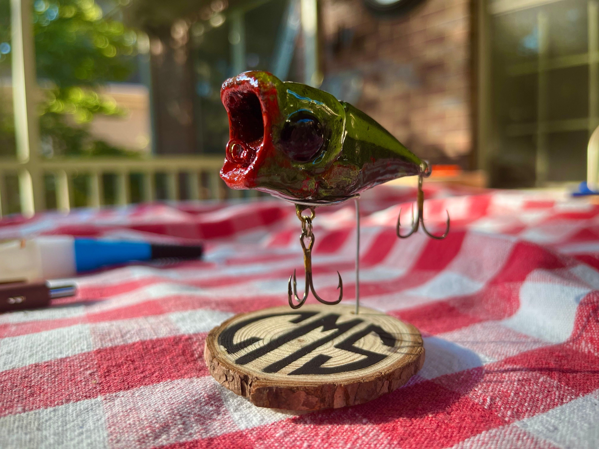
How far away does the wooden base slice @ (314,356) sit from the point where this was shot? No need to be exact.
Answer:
0.17m
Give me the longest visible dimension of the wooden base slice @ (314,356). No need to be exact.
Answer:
0.07m
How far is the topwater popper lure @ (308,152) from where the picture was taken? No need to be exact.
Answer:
0.17m
